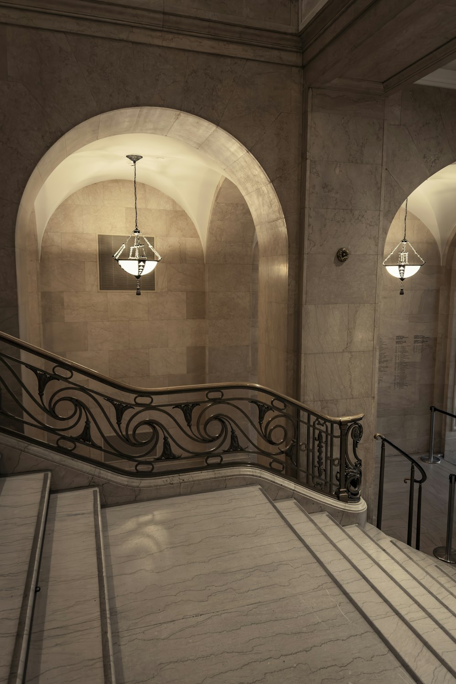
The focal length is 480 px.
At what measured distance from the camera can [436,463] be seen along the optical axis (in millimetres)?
10328

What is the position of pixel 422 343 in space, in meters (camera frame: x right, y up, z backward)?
(4.40, -0.03, -10.75)

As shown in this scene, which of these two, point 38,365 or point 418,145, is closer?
point 418,145

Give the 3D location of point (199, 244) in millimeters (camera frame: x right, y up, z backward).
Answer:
(-580, 1980, -9680)

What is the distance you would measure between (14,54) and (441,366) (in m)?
9.85

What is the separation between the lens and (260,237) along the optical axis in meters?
6.29

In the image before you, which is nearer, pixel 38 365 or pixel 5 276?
pixel 5 276

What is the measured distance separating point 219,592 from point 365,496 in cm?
323

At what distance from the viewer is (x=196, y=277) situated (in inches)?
383

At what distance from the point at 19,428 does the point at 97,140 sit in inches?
168

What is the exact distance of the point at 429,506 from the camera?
809 centimetres

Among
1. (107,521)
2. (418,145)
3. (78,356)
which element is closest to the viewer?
(107,521)

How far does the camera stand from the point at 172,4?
4.61 m

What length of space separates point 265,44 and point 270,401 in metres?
3.85

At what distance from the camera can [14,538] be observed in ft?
10.5

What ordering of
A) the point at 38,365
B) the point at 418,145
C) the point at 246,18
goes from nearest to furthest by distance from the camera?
the point at 246,18 → the point at 418,145 → the point at 38,365

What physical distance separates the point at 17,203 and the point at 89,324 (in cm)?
486

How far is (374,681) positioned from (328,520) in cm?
219

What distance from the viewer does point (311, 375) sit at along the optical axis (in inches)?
218

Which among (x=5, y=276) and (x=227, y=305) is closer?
(x=5, y=276)

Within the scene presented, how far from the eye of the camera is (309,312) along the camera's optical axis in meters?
5.45

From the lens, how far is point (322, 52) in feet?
15.7

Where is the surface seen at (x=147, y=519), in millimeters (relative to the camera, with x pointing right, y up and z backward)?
(-684, -1501, -4023)
